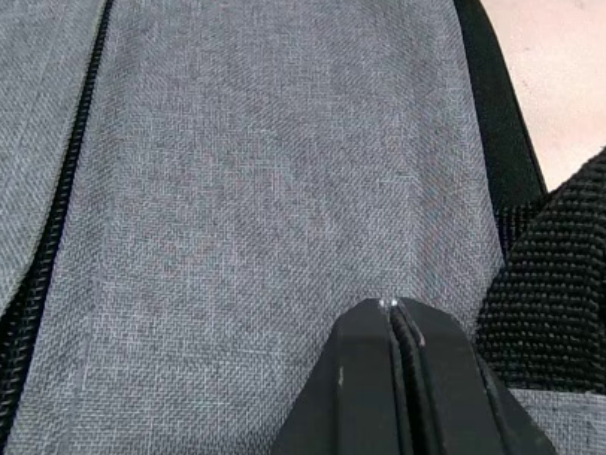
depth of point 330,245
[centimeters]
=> I'd say 11cm.
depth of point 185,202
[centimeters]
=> Point 185,202 sits about 11cm away.
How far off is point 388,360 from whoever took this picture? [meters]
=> I'd say 0.07m.
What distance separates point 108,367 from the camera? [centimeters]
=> Its depth is about 9cm.
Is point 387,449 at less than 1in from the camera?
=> No.
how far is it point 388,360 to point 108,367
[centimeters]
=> Estimated: 4cm.
